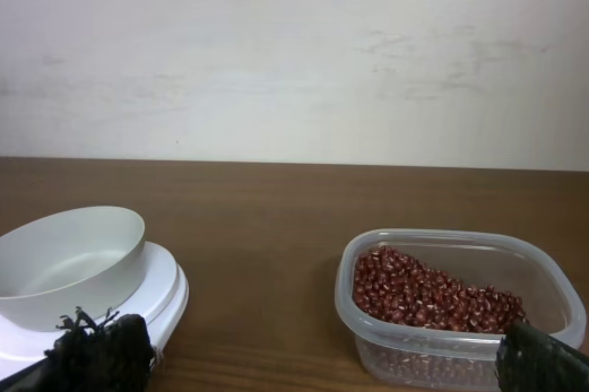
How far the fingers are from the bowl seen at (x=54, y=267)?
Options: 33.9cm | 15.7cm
33.9cm
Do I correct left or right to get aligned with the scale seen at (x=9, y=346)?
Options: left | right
left
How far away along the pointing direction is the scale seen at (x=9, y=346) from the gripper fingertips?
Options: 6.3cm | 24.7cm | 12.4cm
12.4cm
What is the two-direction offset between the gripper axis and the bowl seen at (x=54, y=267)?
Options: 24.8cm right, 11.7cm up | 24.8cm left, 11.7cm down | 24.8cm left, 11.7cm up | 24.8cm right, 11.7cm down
24.8cm left, 11.7cm down
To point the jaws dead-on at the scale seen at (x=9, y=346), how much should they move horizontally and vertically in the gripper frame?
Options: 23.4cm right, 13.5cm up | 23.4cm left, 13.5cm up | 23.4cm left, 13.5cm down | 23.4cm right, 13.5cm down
23.4cm left, 13.5cm down
